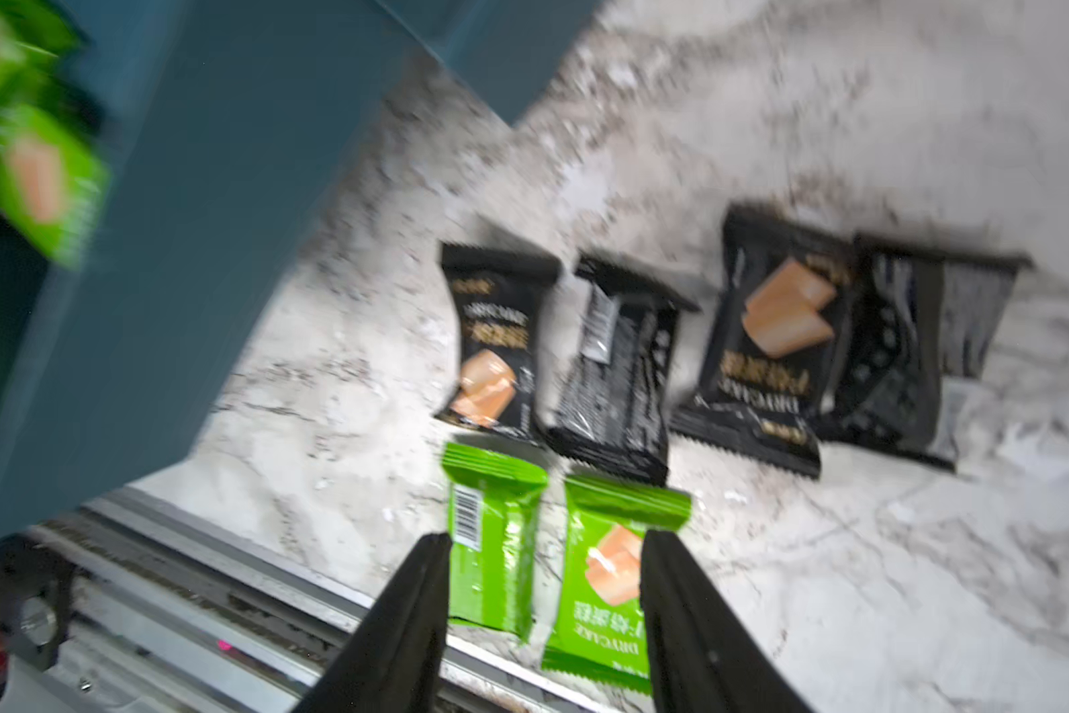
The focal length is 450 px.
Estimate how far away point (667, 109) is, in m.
0.187
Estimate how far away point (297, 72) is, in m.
0.104
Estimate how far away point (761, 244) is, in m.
0.171
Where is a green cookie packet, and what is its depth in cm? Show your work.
Location: (50, 177)
Endpoints: (26, 237), (66, 123)
Size in the image = sqrt((66 - 26)**2 + (237 - 123)**2) = 121 px
True size ~ 4.3 cm
Depth = focal length * true size / size in the image = 450 * 4.3 / 121 = 16.0 cm
